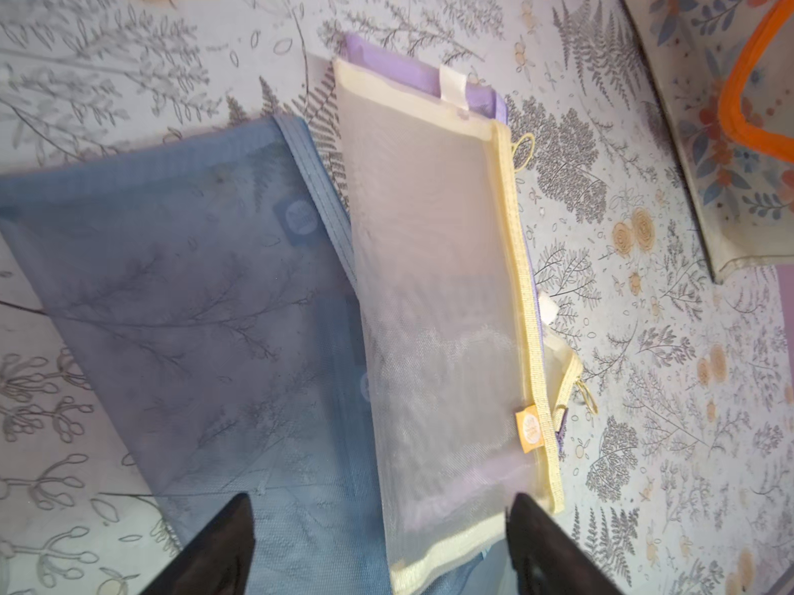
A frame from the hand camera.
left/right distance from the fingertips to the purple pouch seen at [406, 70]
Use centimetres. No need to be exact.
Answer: 1 cm to the right
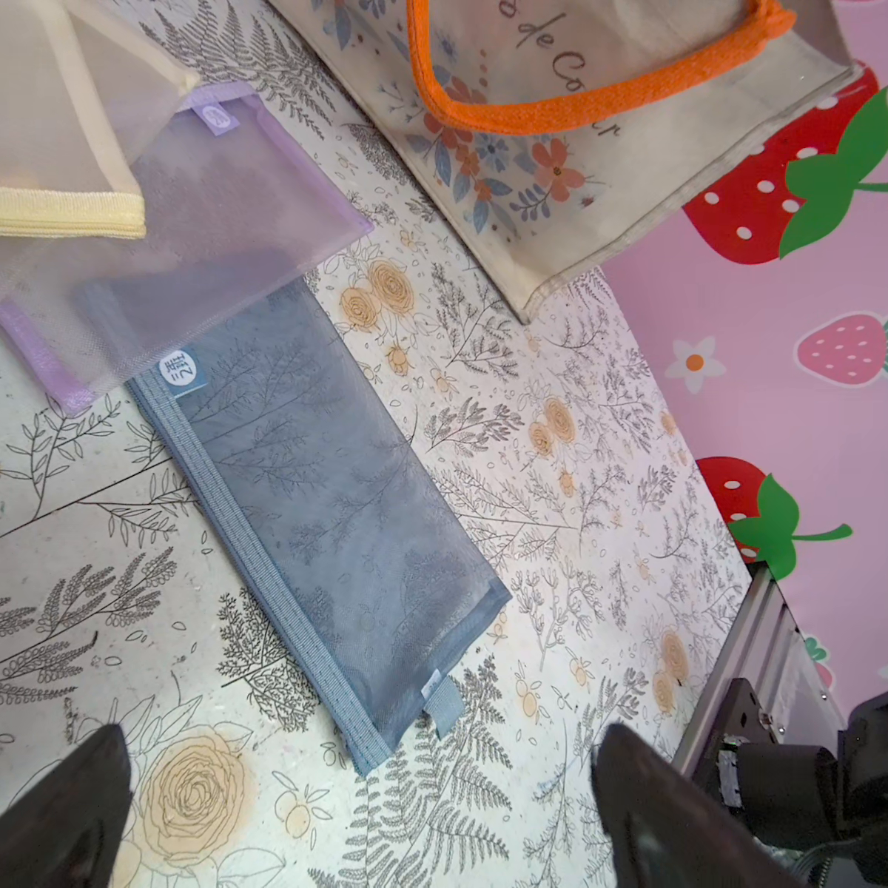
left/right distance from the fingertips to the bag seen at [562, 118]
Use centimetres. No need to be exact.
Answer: 11 cm to the right
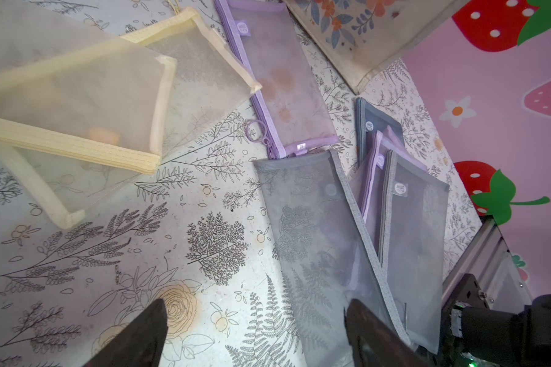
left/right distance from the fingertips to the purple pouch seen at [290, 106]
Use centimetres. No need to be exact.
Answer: 4 cm to the right
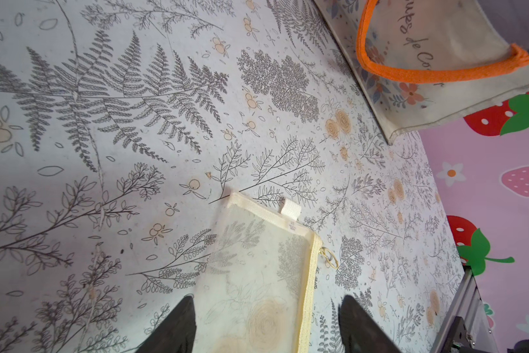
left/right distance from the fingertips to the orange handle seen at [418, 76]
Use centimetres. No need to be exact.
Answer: 19 cm to the right
